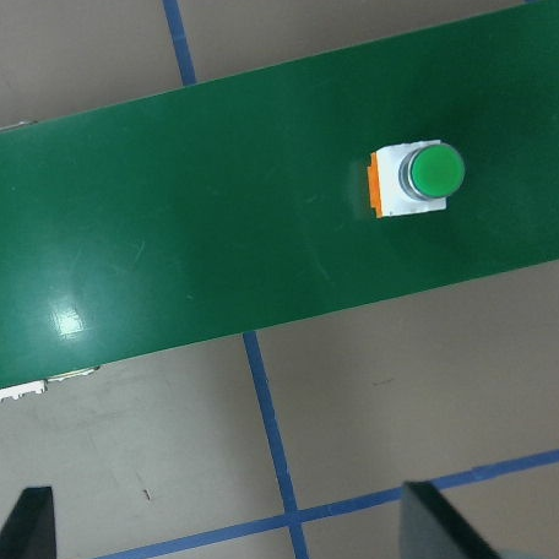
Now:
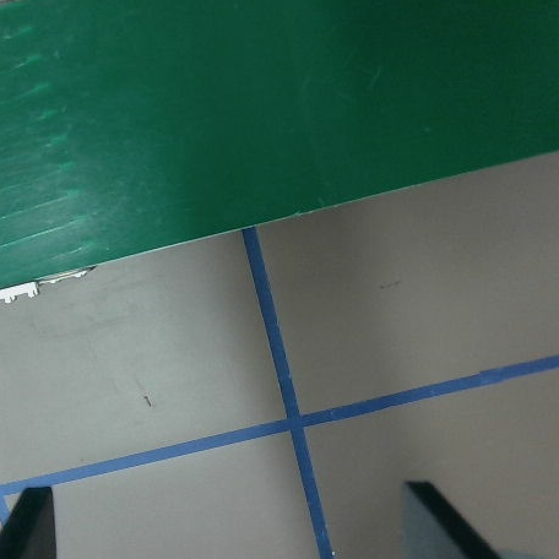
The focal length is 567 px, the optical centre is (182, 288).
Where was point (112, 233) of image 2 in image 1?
[119, 336]
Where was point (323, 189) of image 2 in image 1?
[318, 299]
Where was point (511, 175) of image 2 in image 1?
[494, 282]
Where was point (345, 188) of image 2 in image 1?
[339, 298]
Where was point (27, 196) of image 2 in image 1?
[40, 300]
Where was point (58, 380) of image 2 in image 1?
[58, 473]
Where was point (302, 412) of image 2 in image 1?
[300, 507]
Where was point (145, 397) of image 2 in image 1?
[144, 491]
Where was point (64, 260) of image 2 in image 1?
[72, 360]
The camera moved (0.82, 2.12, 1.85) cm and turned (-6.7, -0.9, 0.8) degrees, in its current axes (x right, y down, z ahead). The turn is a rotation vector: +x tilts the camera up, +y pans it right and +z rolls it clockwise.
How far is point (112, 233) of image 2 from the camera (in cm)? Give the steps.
Match in image 1: (119, 336)
Lens distortion: small
With the camera's turn undone = (119, 336) rotated by (6.7, 0.9, -0.8) degrees = (128, 270)
Parallax in y = 270 - 233 = 37 px
Pixels from centre = 270 - 288 = -18 px
Depth = (focal length × move down - pixels from centre × move ahead) / parallax = (567 × 2.12 - (-18) × 1.85) / 37 = (1202.04 - (-33.3)) / 37 = 1235.34 / 37 = 33.4 cm
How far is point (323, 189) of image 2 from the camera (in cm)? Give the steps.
Match in image 1: (318, 299)
Lens distortion: small
With the camera's turn undone = (318, 299) rotated by (6.7, 0.9, -0.8) degrees = (328, 230)
Parallax in y = 230 - 189 = 41 px
Pixels from centre = 230 - 288 = -58 px
Depth = (focal length × move down - pixels from centre × move ahead) / parallax = (567 × 2.12 - (-58) × 1.85) / 41 = (1202.04 - (-107.3)) / 41 = 1309.34 / 41 = 31.9 cm
